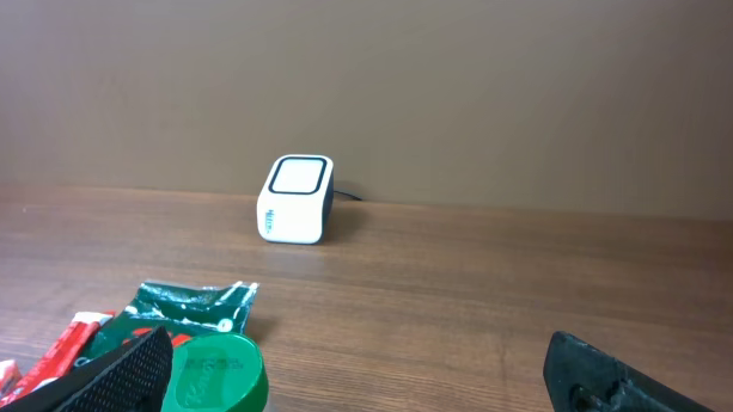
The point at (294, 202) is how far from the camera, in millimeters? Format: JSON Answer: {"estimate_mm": 509}
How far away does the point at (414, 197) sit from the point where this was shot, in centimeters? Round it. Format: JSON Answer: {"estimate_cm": 64}
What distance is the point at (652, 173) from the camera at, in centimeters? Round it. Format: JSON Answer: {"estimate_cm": 57}
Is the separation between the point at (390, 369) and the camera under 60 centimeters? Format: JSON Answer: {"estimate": true}
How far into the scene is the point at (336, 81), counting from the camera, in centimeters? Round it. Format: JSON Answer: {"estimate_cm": 58}
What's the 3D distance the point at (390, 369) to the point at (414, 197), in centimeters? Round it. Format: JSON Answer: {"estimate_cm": 35}
